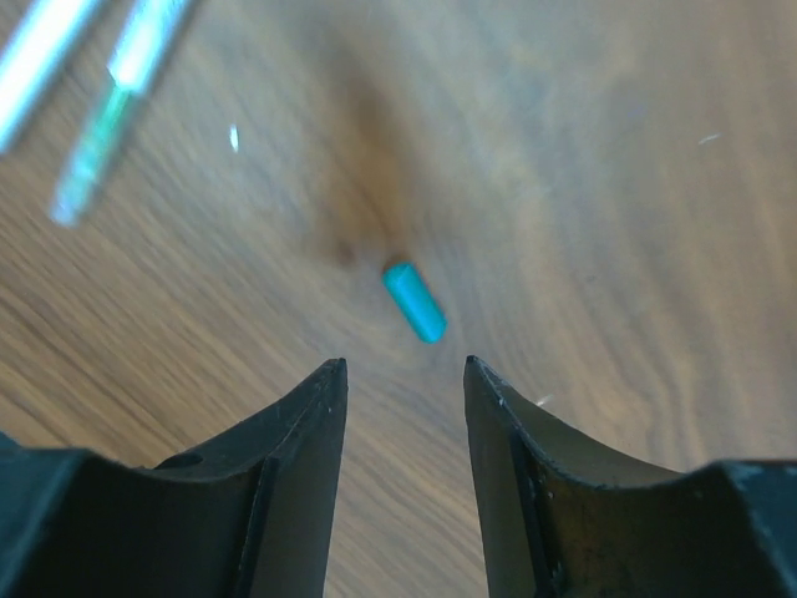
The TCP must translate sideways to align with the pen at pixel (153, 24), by seven centimetres left.
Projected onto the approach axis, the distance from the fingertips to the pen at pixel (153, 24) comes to six centimetres.
